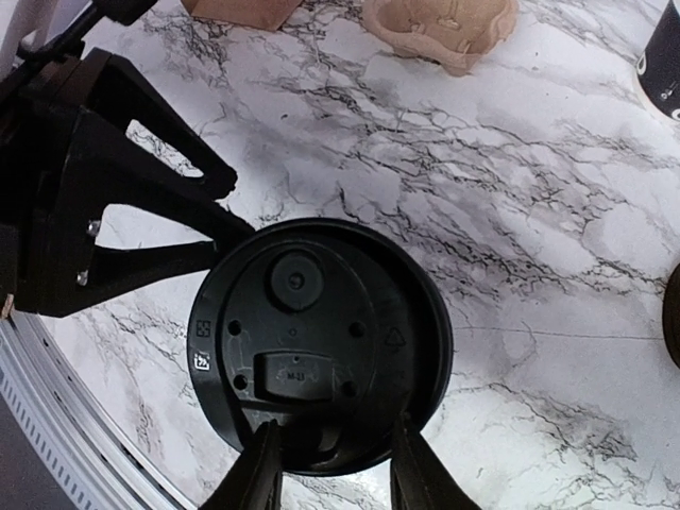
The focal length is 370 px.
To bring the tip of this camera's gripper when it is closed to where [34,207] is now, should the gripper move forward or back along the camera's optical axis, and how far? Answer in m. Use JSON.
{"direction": "back", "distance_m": 0.021}

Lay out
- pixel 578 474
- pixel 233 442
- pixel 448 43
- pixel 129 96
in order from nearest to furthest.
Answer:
pixel 233 442 < pixel 129 96 < pixel 578 474 < pixel 448 43

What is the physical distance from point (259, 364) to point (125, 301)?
0.21 metres

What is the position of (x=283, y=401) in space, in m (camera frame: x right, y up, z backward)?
(-0.014, -0.043, -0.099)

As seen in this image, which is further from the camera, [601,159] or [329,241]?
[601,159]

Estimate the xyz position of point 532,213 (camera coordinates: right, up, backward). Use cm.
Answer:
(13.1, 2.5, -21.4)

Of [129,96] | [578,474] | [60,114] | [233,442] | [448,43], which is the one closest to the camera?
[60,114]

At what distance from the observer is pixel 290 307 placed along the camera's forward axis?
106mm

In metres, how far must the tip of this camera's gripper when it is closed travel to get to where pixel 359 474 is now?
0.14

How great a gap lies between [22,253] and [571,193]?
0.28 m

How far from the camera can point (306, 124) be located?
0.839 ft

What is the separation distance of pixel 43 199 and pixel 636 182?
32.7cm

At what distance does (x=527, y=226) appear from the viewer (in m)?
0.21

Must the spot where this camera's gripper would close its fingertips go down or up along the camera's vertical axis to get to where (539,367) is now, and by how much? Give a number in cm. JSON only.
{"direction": "down", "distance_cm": 1.9}

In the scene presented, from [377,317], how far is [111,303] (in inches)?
9.83

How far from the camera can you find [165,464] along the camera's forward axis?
0.23 meters

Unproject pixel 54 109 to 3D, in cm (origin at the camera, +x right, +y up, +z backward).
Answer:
(-7.2, 3.7, -7.2)

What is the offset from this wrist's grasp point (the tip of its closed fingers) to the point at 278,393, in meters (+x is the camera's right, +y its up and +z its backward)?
(-0.016, 0.011, -0.006)

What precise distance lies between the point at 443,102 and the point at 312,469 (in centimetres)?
24.0

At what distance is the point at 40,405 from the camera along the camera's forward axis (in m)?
0.26

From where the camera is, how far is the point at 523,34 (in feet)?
0.79

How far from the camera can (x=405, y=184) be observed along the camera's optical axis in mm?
233

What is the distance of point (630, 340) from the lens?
183 mm

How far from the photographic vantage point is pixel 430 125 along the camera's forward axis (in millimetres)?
238

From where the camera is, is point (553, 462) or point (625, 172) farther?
point (625, 172)

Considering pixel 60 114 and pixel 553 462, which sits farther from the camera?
pixel 553 462

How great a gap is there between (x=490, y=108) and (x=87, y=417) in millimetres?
409
